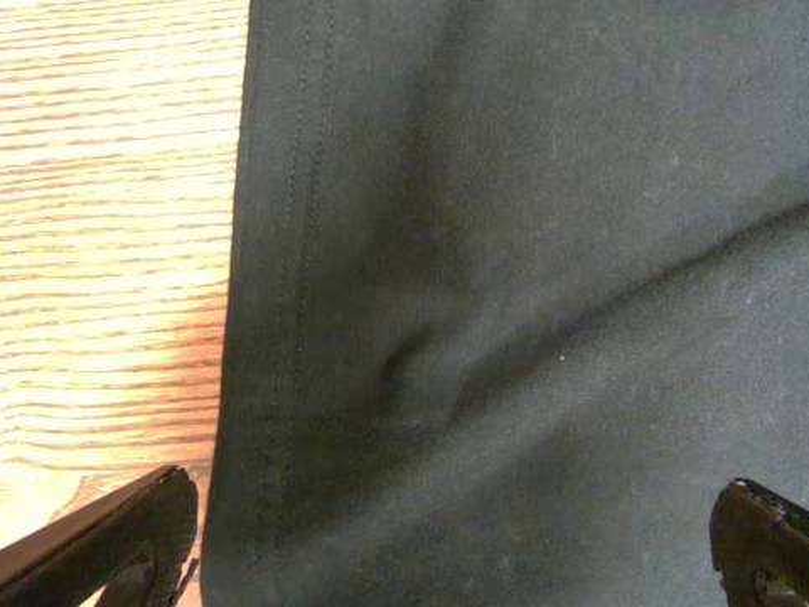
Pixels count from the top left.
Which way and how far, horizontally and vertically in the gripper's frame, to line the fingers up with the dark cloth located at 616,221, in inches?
1.8 to the right and 1.0 up
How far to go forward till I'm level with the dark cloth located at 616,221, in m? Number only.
0.078
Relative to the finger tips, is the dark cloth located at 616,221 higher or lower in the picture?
higher
